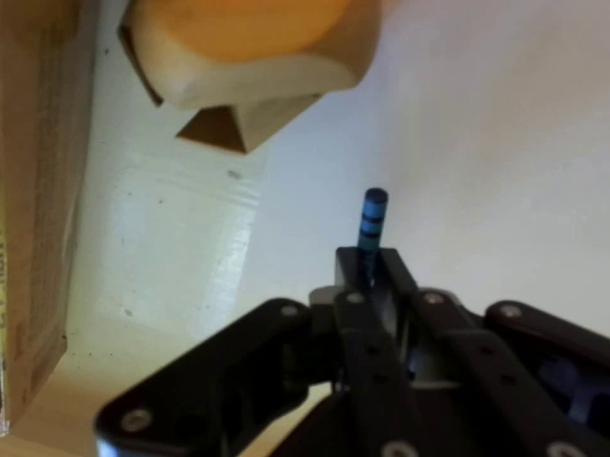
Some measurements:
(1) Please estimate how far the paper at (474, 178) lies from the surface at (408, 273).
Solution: Estimated: 2.1 inches.
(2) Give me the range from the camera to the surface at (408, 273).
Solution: 5.8 inches.
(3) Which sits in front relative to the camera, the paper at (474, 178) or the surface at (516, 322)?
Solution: Going with the surface at (516, 322).
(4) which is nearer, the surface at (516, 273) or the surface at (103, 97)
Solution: The surface at (103, 97) is nearer the lens.
